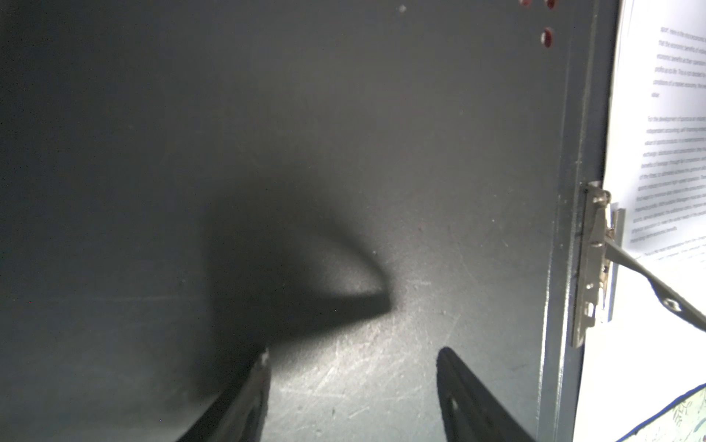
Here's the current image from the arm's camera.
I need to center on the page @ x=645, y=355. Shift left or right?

Right.

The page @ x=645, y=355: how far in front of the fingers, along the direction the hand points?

Roughly 6.5 centimeters.

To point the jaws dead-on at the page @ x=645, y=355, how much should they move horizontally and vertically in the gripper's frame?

Right: 23.1 centimeters, then down: 8.7 centimeters.

